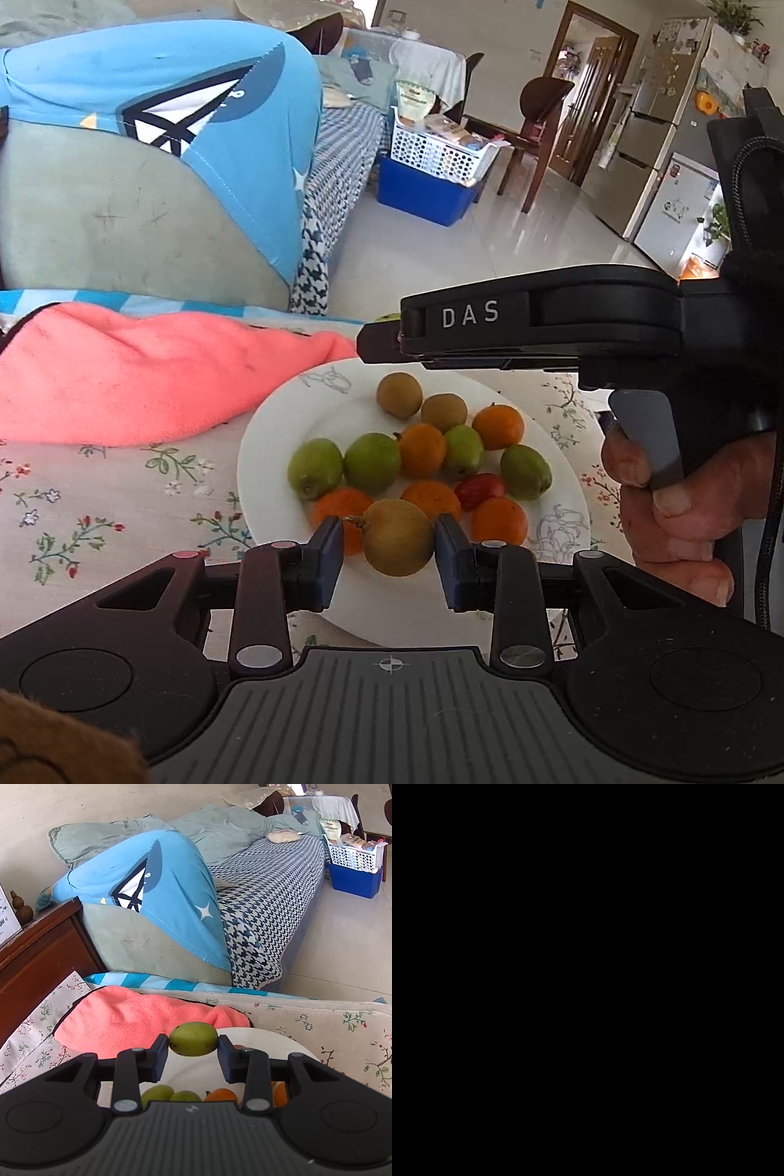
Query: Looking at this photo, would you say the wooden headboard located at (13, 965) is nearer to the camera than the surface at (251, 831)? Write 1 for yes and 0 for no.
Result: 1
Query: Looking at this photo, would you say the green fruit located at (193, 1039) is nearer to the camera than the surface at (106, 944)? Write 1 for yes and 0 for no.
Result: 1
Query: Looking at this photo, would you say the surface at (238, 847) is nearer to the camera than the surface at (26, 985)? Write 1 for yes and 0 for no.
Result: 0
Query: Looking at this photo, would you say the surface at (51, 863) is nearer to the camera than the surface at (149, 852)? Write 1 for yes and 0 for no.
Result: 0
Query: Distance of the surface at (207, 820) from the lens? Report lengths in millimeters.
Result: 988 mm.
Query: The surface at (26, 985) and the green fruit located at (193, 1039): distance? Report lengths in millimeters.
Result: 404 mm.
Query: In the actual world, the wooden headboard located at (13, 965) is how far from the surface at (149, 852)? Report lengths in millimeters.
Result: 327 mm.
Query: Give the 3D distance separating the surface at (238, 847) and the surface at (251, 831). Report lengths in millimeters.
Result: 329 mm.
